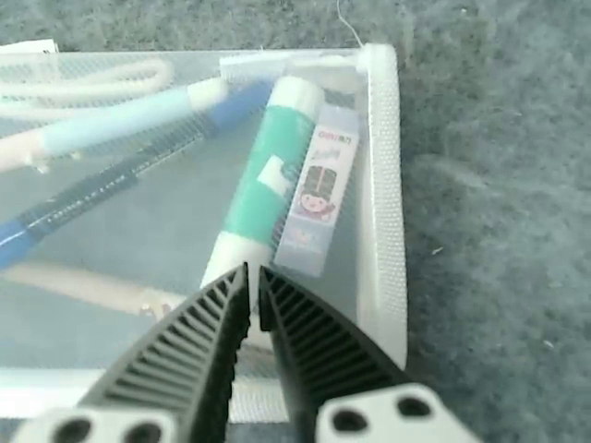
Question: What is the distance between the camera and the surface at (242, 132)? Use a full sentence.
Answer: Relative to the camera, the surface at (242, 132) sits at a depth of 15.9 cm.

Question: what's the real distance the surface at (197, 209) to the surface at (242, 132)
Use a full sentence.
Answer: The 3D distance between the surface at (197, 209) and the surface at (242, 132) comes to 3.4 cm.

Question: Need the closer of the surface at (313, 252) and the surface at (18, 113) to the camera. Use a full sentence.
Answer: In the depth comparison of the surface at (313, 252) and the surface at (18, 113), the closer one is the surface at (313, 252).

Question: Tell me the distance from the viewpoint to the surface at (491, 313). Use a full sentence.
Answer: Seen from the camera, the surface at (491, 313) lies at a depth of 14.7 cm.

Question: Distance of the surface at (95, 358) from the lens? Use a full sentence.
Answer: In camera coordinates, the surface at (95, 358) has a depth of 15.2 cm.

Question: What's the camera's distance to the surface at (249, 155)? Use a full sentence.
Answer: The range from the camera to the surface at (249, 155) is 14.8 cm.

Question: how far away is the surface at (197, 209) from the camera in this shot
Use a full sentence.
Answer: The camera is separated from the surface at (197, 209) by 15.6 cm.

